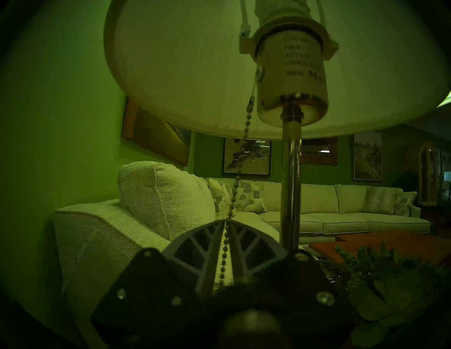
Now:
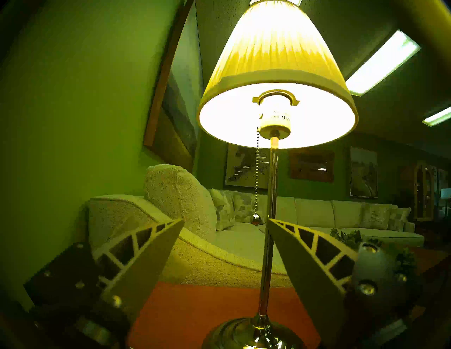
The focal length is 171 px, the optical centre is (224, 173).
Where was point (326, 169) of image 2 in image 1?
[328, 151]
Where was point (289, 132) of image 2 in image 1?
[323, 108]
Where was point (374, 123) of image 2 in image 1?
hidden
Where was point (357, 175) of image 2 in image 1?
[361, 157]
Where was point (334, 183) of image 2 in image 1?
[337, 165]
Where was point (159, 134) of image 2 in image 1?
[141, 123]
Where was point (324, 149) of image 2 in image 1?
hidden
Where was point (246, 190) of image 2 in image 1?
[246, 177]
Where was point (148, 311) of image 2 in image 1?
out of view
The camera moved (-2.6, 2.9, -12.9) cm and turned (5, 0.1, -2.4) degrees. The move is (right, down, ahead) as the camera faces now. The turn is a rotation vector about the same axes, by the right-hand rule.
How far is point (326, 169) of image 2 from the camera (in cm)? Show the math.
Match in image 1: (328, 151)
Lens distortion: small
Corrected for the turn = (328, 151) rotated by (-5, -0.1, 2.4) degrees = (327, 170)
Shift in x = 327 - 326 = 1 px, too small to triangulate
Depth ≈ 305.0 cm
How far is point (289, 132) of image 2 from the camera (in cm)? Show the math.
Match in image 1: (323, 108)
Lens distortion: too large to triangulate
Depth ≈ 23.3 cm
